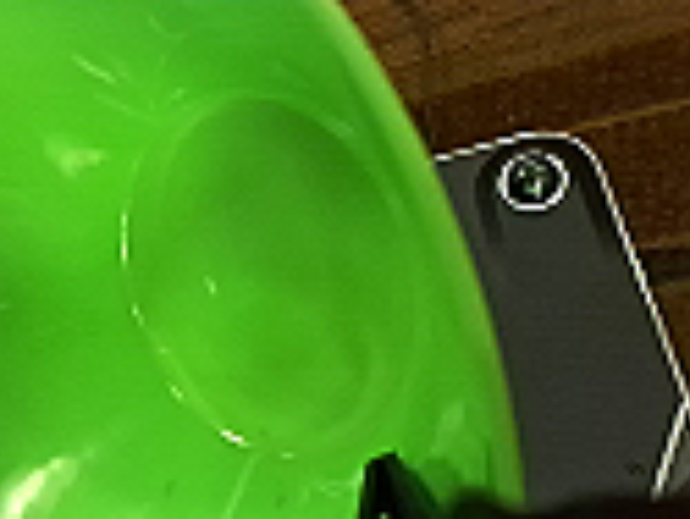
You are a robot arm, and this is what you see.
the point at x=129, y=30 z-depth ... 14.3 centimeters
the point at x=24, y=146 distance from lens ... 16.0 centimeters
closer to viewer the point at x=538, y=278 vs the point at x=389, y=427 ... The point at x=389, y=427
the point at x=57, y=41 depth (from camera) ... 14.7 centimeters
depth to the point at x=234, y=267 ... 16.5 centimeters
